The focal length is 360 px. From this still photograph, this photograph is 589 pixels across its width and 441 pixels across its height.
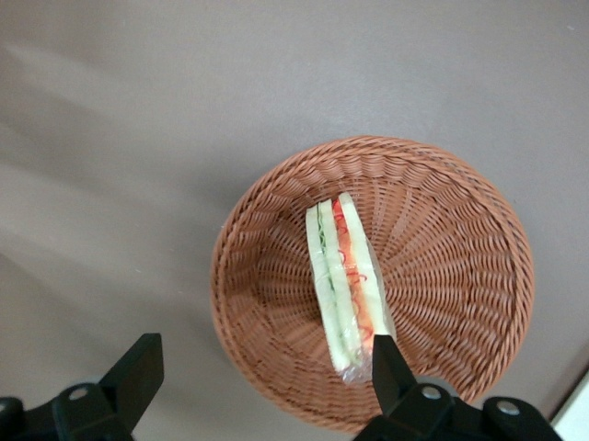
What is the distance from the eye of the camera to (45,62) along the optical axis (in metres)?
0.357

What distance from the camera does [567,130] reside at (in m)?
0.334

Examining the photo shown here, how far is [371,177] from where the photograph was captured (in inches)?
13.59

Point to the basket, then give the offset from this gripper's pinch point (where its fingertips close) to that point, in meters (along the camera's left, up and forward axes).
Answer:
(442, 230), offset (-0.155, 0.048, 0.187)

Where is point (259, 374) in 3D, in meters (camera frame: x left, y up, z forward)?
(0.038, -0.151, 0.360)

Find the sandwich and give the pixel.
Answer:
(343, 280)

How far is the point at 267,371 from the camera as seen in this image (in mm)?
365

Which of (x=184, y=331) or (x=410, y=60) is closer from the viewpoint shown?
(x=410, y=60)

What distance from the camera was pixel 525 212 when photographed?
35.2 centimetres

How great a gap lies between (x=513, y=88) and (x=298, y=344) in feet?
1.087

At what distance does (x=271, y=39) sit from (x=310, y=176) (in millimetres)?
137

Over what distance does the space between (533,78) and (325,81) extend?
19.1 cm

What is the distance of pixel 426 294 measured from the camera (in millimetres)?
362

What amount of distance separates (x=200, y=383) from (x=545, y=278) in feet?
1.305

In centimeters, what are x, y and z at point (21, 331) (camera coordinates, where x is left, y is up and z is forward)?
(33.0, -12.7, 42.6)

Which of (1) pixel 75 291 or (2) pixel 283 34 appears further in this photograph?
(1) pixel 75 291

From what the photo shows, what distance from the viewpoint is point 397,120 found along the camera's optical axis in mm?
343

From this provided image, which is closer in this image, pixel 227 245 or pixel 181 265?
pixel 227 245

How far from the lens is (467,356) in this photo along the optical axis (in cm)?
34.8
